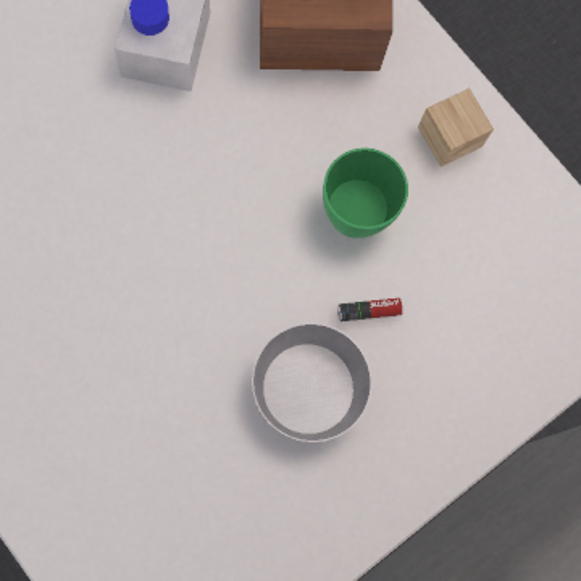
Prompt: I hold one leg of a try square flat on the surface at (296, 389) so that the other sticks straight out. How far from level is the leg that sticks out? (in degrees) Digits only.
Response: 90

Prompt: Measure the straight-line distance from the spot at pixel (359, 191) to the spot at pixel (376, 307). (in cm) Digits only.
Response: 9.9

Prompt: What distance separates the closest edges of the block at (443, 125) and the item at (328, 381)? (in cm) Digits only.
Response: 17.3

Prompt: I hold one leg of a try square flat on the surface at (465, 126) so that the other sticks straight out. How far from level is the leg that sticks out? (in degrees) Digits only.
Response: 90

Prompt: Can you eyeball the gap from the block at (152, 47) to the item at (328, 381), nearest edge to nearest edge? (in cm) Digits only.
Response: 22.4

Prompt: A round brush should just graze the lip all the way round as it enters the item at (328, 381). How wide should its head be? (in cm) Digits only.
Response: 8.9

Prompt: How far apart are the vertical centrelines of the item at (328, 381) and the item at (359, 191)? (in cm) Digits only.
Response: 15.4

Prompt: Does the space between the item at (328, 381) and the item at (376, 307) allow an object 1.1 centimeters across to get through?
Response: yes

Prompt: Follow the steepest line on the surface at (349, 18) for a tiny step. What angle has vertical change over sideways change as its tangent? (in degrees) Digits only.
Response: 0

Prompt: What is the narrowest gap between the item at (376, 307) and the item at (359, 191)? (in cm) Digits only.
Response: 5.1

